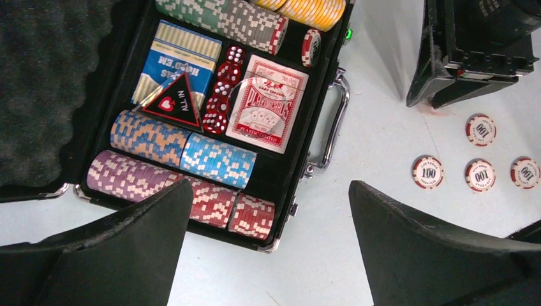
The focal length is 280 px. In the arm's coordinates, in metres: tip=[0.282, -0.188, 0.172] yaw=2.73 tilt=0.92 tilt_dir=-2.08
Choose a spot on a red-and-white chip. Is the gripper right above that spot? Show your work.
Red-and-white chip: at (524, 168)
Going straight down, the gripper lands at: (253, 175)
Gap right in the picture ≈ 0.352 m
Gap up in the picture ≈ 0.003 m
Picture right, in the arm's axes = (cos(yaw), sin(yaw)) = (cos(2.73), sin(2.73)) = (-0.916, 0.400)
Picture up, in the arm's axes = (-sin(yaw), cos(yaw)) = (-0.400, -0.916)
Move = gap right · picture right + gap up · picture up = 0.352 · (-0.916, 0.400) + 0.003 · (-0.400, -0.916) = (-0.324, 0.138) m
New position = tip + move = (0.282, -0.188) + (-0.324, 0.138) = (-0.042, -0.050) m
Distance to move = √((-0.324)² + 0.138²) = 0.352 m
Lined up (within 0.02 m)? 0.352 ≥ 0.02, so no
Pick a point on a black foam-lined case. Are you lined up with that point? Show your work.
Black foam-lined case: at (124, 46)
Going straight down, the gripper lands at: (253, 175)
Gap right in the picture ≈ -0.124 m
Gap up in the picture ≈ 0.125 m
Picture right, in the arm's axes = (cos(yaw), sin(yaw)) = (cos(2.73), sin(2.73)) = (-0.916, 0.400)
Picture up, in the arm's axes = (-sin(yaw), cos(yaw)) = (-0.400, -0.916)
Move = gap right · picture right + gap up · picture up = -0.124 · (-0.916, 0.400) + 0.125 · (-0.400, -0.916) = (0.064, -0.164) m
New position = tip + move = (0.282, -0.188) + (0.064, -0.164) = (0.346, -0.352) m
Distance to move = √(0.064² + (-0.164)²) = 0.176 m
Lined up (within 0.02 m)? 0.176 ≥ 0.02, so no
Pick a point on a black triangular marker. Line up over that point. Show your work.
Black triangular marker: at (171, 105)
Going straight down, the gripper lands at: (253, 175)
Gap right in the picture ≈ -0.082 m
Gap up in the picture ≈ 0.070 m
Picture right, in the arm's axes = (cos(yaw), sin(yaw)) = (cos(2.73), sin(2.73)) = (-0.916, 0.400)
Picture up, in the arm's axes = (-sin(yaw), cos(yaw)) = (-0.400, -0.916)
Move = gap right · picture right + gap up · picture up = -0.082 · (-0.916, 0.400) + 0.070 · (-0.400, -0.916) = (0.047, -0.097) m
New position = tip + move = (0.282, -0.188) + (0.047, -0.097) = (0.329, -0.285) m
Distance to move = √(0.047² + (-0.097)²) = 0.108 m
Lined up already (within 0.02 m)? 0.108 ≥ 0.02, so no
